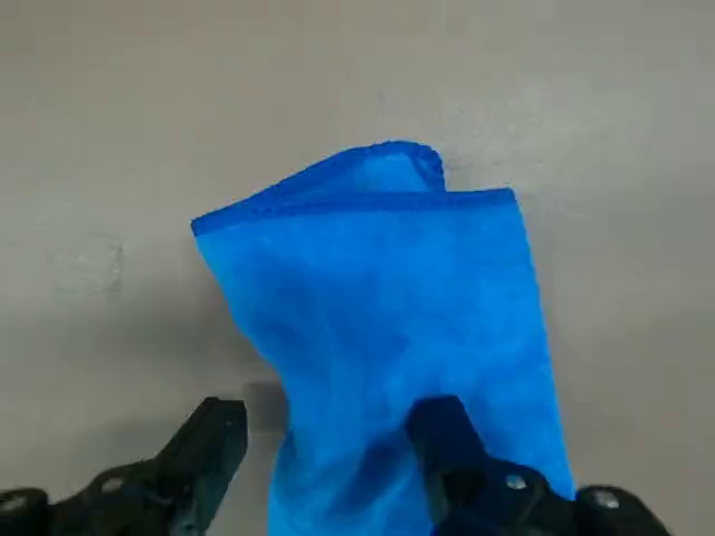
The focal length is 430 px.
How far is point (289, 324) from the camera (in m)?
0.127
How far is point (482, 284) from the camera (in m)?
0.135
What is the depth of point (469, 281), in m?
0.134
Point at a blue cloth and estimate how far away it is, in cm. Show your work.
Location: (385, 334)
Edges: (276, 370), (541, 304)
Apparent span = sqrt((541 - 276)^2 + (370 - 304)^2) = 273 px
Actual span: about 8.6 cm
Distance = focal length * actual span / apparent span = 430 * 8.6 / 273 = 13.5 cm
